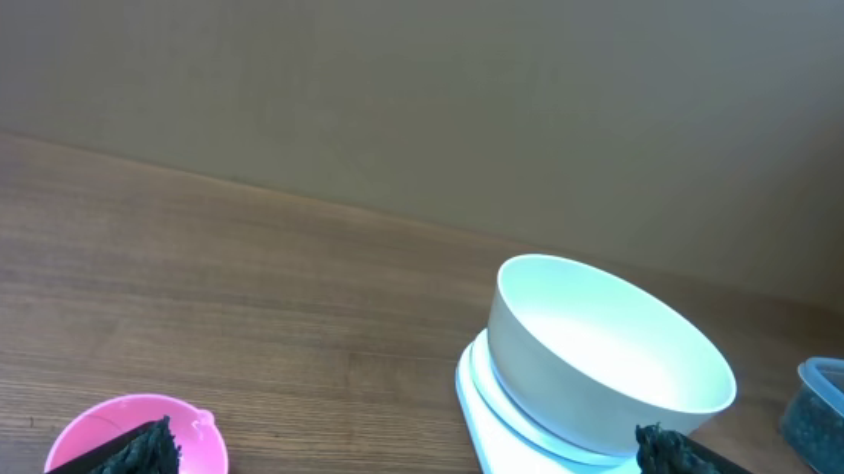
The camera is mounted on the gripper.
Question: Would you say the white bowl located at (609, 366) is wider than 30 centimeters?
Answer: No

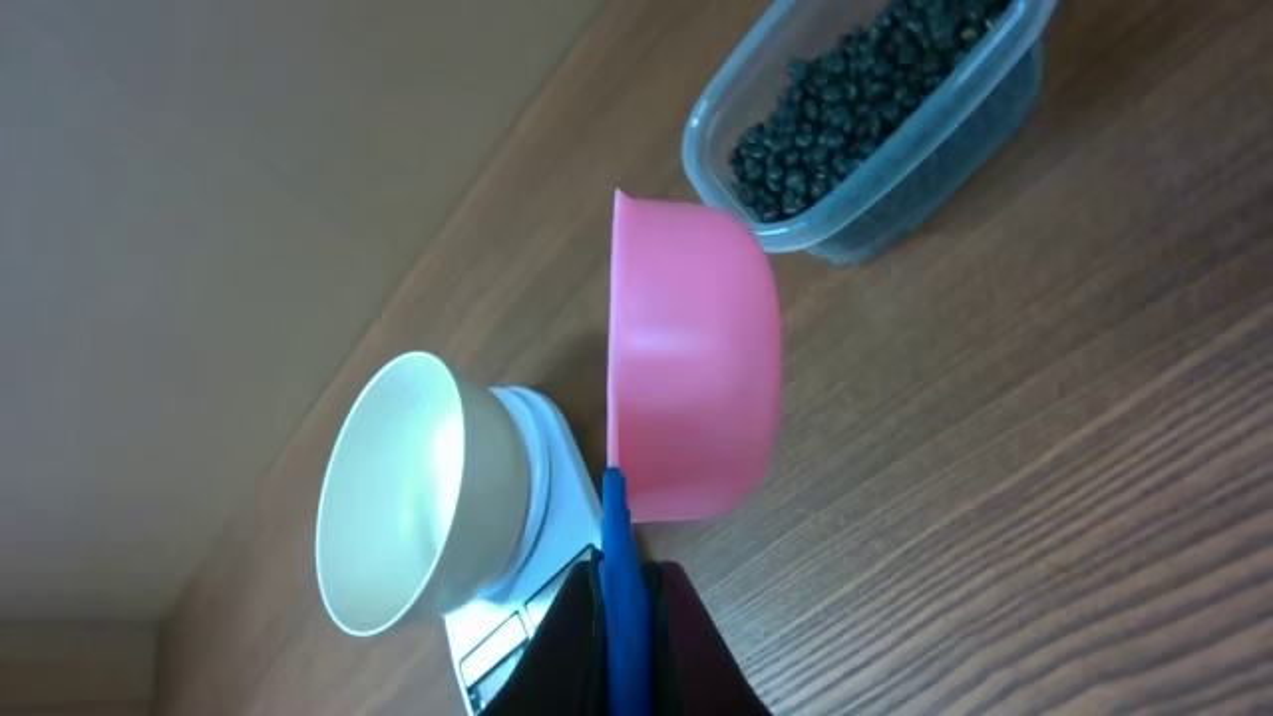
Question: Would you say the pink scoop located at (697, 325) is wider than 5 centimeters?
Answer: No

